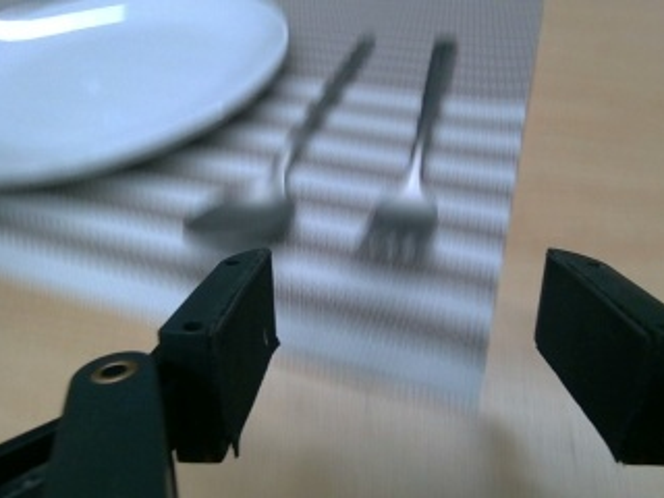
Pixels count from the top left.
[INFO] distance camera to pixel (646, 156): 18 centimetres
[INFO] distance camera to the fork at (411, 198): 17 centimetres
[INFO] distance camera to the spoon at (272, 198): 18 centimetres
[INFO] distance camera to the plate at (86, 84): 26 centimetres
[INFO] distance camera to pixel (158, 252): 17 centimetres
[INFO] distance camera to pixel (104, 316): 16 centimetres
